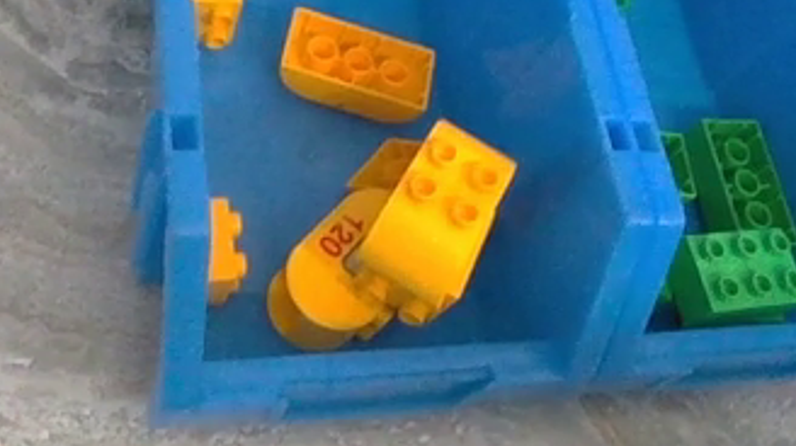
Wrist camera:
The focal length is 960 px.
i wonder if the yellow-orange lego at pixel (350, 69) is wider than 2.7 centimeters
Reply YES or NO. YES.
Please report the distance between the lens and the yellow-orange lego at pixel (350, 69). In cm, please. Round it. Roughly 40 centimeters.
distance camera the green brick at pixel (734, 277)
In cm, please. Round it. Roughly 37 centimeters.
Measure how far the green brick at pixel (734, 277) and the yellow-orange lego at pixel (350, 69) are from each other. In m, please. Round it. Roughly 0.17 meters.
